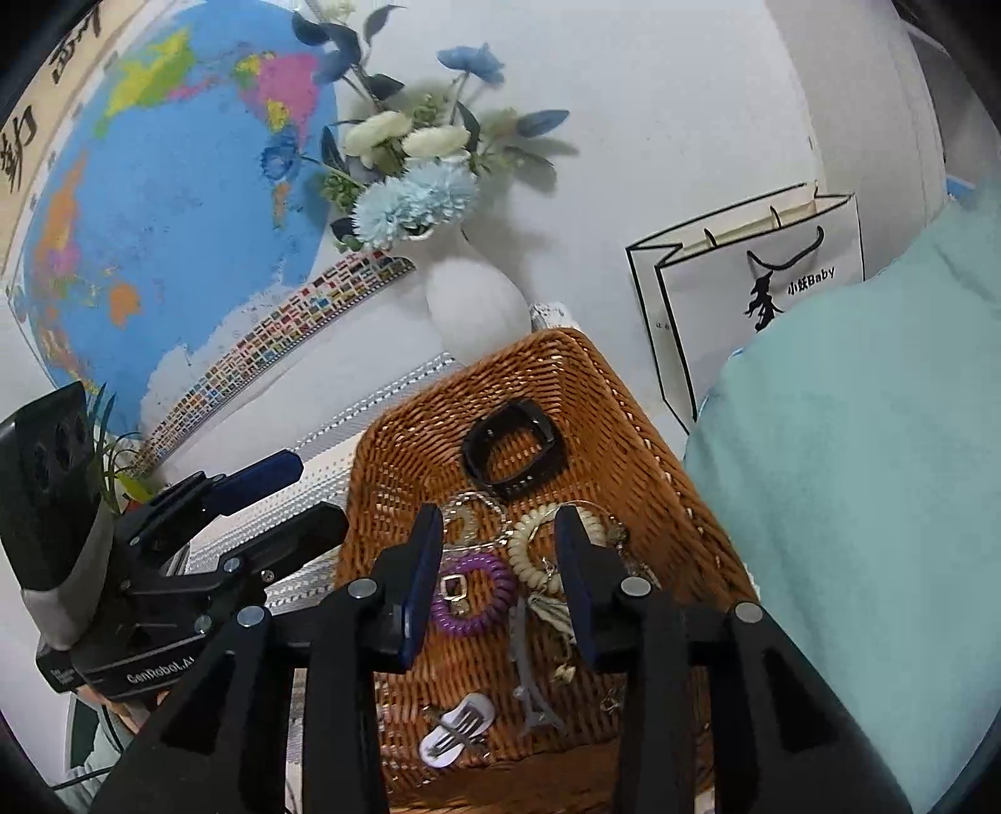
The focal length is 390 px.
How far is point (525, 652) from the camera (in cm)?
15.9
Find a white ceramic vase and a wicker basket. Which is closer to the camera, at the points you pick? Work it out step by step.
White ceramic vase: at (477, 309), depth ≈ 34.3 cm
Wicker basket: at (620, 468), depth ≈ 19.9 cm
Compare the depths: 19.9 < 34.3
Closer to the camera: wicker basket
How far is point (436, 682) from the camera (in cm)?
17.7
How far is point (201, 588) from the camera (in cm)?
8.8
